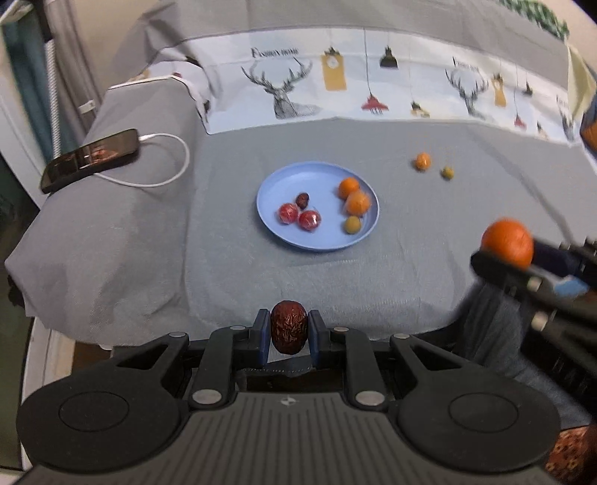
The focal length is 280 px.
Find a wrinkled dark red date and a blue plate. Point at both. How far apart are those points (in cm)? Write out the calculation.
Wrinkled dark red date: pixel (288, 331), depth: about 13.0 cm
Blue plate: pixel (278, 179), depth: about 48.7 cm
Offset across the image: about 16.6 cm
Depth offset = 48.7 - 13.0 = 35.7 cm
Total distance = sqrt(offset across the image^2 + depth offset^2) = sqrt(16.6^2 + 35.7^2) = 39.4 cm
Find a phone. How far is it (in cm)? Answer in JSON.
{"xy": [89, 159], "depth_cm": 29.9}
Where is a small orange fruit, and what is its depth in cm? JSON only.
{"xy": [422, 161], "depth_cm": 51.3}
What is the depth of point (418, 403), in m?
0.054
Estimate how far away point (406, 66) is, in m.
0.636
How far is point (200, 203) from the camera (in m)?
0.478
